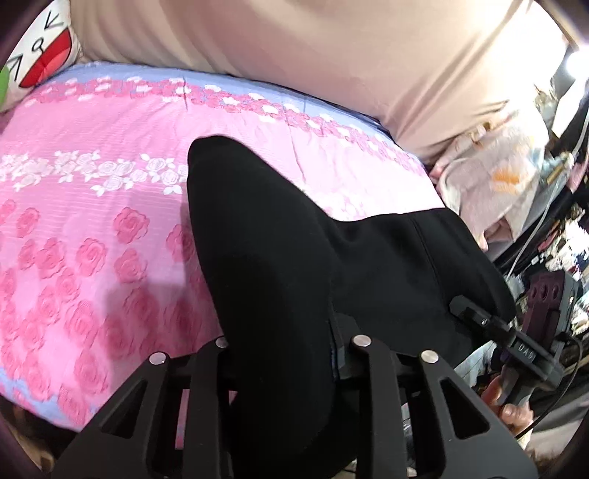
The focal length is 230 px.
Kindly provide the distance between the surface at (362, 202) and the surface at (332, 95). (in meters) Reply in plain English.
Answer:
Straight line: 0.365 metres.
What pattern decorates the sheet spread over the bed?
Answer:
It has a floral pattern with rows of roses and smaller blossoms.
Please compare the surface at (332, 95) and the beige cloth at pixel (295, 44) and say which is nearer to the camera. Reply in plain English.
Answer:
The beige cloth at pixel (295, 44) is in front.
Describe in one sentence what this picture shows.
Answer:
A black gripper is holding up a piece of black cloth over a bed with a pink floral cover, with a cluttered area off to the right.
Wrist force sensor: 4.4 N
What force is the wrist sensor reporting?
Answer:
4.4 N
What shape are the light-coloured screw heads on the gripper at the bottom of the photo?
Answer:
Round
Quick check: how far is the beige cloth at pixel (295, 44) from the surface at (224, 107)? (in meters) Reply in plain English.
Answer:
~0.208 metres
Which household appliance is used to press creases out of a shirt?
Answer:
An iron
